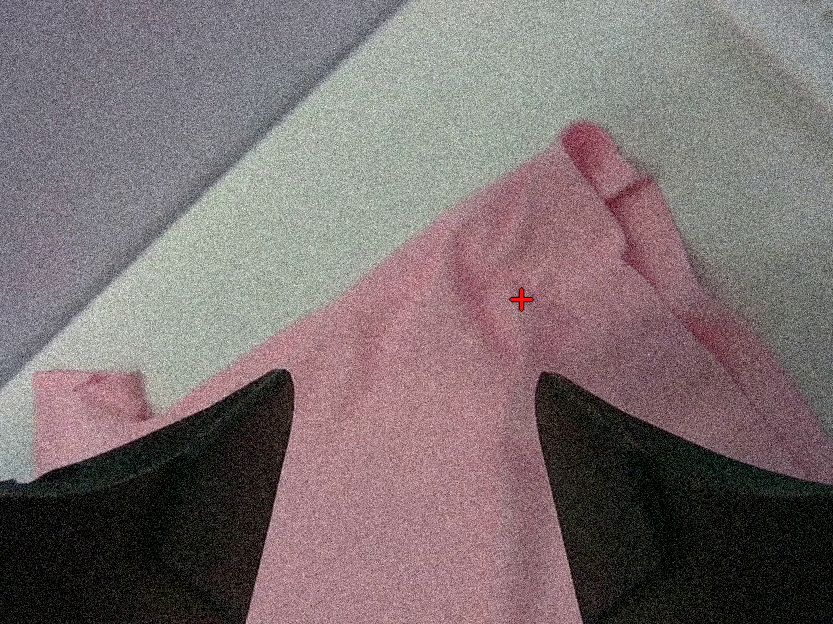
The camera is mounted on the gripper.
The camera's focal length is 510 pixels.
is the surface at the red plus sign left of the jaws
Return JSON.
{"estimate": false}
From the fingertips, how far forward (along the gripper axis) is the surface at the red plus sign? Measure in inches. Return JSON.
{"estimate_in": 3.4}
